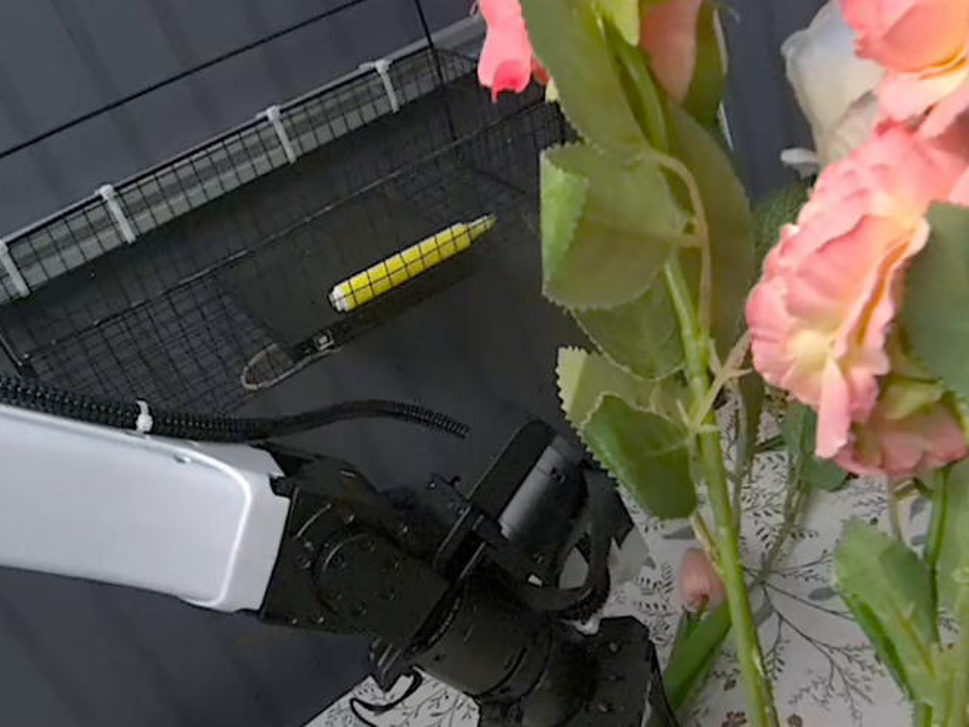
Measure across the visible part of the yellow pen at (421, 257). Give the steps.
Physical span ~ 12.0 cm
Edges: (331, 304), (492, 221)
Span in pixels = sqrt((492 - 331)**2 + (304 - 221)**2) = 181 px
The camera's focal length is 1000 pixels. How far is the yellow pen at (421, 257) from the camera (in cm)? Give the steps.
Depth = focal length * physical span / span in pixels = 1000 * 12.0 / 181 = 66.3 cm
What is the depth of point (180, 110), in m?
0.68
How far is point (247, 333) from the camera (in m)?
0.72
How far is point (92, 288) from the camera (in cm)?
66.0
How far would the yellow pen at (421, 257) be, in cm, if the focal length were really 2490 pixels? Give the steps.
Depth = focal length * physical span / span in pixels = 2490 * 12.0 / 181 = 165.1 cm
